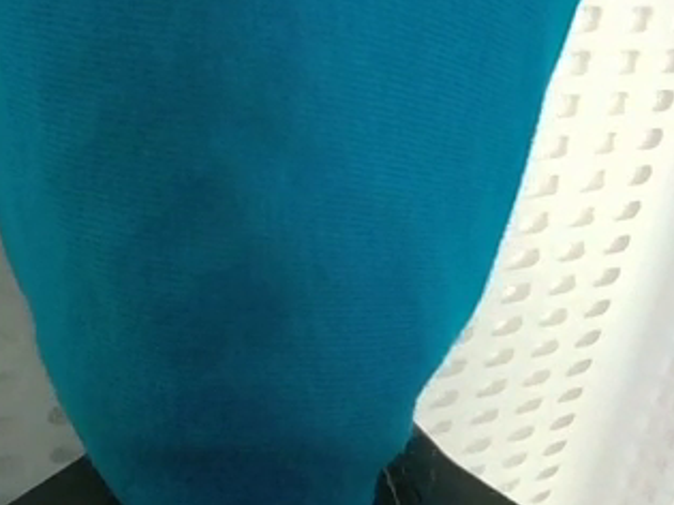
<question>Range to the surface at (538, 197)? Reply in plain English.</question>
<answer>The distance from the camera to the surface at (538, 197) is 20.5 cm.</answer>
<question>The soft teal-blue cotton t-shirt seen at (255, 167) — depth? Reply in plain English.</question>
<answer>Along the camera's viewing axis, the soft teal-blue cotton t-shirt seen at (255, 167) is 7.8 cm out.</answer>
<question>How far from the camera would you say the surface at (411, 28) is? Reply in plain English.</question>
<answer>The range from the camera to the surface at (411, 28) is 8.2 cm.</answer>
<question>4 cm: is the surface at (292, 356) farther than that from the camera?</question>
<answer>Yep.</answer>
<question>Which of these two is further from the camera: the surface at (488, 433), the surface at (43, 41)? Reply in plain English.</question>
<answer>Of the pair the surface at (488, 433) and the surface at (43, 41), the one farther out is the surface at (488, 433).</answer>
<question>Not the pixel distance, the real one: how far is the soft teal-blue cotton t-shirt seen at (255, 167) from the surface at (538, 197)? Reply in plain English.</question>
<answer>The distance from the soft teal-blue cotton t-shirt seen at (255, 167) to the surface at (538, 197) is 13.9 cm.</answer>
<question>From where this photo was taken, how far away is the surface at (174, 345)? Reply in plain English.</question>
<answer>The surface at (174, 345) lies at roughly 8.3 cm from the camera.</answer>
